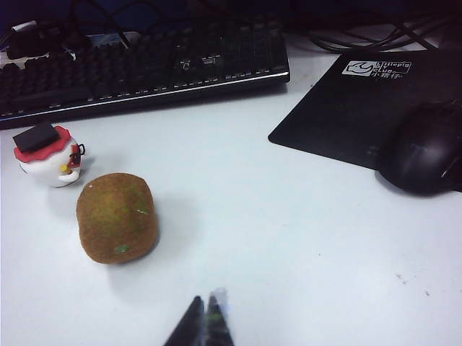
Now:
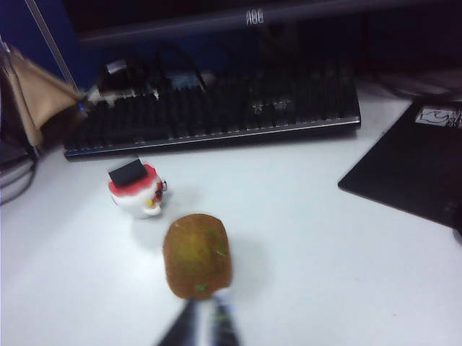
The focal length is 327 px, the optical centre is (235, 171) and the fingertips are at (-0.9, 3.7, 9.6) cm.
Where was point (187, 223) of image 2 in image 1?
[102, 182]
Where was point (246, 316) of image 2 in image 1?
[172, 274]
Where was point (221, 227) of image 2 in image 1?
[144, 185]
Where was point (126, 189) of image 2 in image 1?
[35, 154]
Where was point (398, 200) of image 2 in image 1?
[324, 148]
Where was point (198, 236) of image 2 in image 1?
[115, 195]
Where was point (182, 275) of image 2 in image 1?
[97, 238]
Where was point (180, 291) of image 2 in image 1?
[98, 255]
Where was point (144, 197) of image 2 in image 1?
[57, 162]
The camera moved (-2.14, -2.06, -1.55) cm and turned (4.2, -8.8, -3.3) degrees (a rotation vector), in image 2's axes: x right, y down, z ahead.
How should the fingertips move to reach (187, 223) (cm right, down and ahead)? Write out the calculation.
Match in image 1: (102, 182)
Lens distortion: small
Without the rotation = (102, 182) rotated by (-4.2, 8.8, 3.3) degrees = (156, 199)
Disparity in x = 156 - 187 = -31 px
Pixels from centre = 156 - 235 = -79 px
Depth = (focal length * move right - pixels from centre * move ahead) / disparity = (327 * (-2.14) - (-79) * (-1.55)) / (-31) = (-699.78 - 122.45) / (-31) = -822.23 / (-31) = 26.5 cm
Right of the camera = (x - centre x) * depth / focal length = (187 - 235) * 26.5 / 327 = -3.9 cm
Down from the camera = (y - centre y) * depth / focal length = (223 - 171) * 26.5 / 327 = 4.2 cm
From the fingertips = (right, down, depth) - fingertips = (-3.9, 4.2, 26.5) - (-0.9, 3.7, 9.6) = (-3.0, 0.5, 16.9) cm
Between the fingers? no
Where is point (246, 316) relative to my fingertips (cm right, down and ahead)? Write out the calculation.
Match in image 1: (172, 274)
Lens distortion: small
Without the rotation = (172, 274) rotated by (-4.2, 8.8, 3.3) degrees = (216, 296)
Disparity in x = 216 - 246 = -30 px
Pixels from centre = 216 - 235 = -19 px
Depth = (focal length * move right - pixels from centre * move ahead) / disparity = (327 * (-2.14) - (-19) * (-1.55)) / (-30) = (-699.78 - 29.45) / (-30) = -729.23 / (-30) = 24.3 cm
Right of the camera = (x - centre x) * depth / focal length = (246 - 235) * 24.3 / 327 = 0.8 cm
Down from the camera = (y - centre y) * depth / focal length = (316 - 171) * 24.3 / 327 = 10.8 cm
From the fingertips = (right, down, depth) - fingertips = (0.8, 10.8, 24.3) - (-0.9, 3.7, 9.6) = (1.7, 7.1, 14.7) cm
Between the fingers? no
